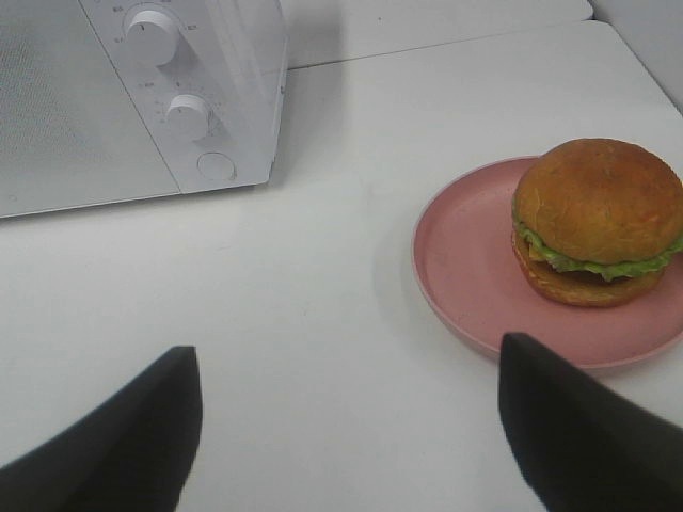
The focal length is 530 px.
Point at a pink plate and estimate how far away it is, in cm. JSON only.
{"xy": [473, 283], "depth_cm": 42.5}
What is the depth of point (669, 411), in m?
0.342
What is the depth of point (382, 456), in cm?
35.3
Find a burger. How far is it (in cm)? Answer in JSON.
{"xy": [599, 203], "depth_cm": 33.7}
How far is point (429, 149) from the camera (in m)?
0.554
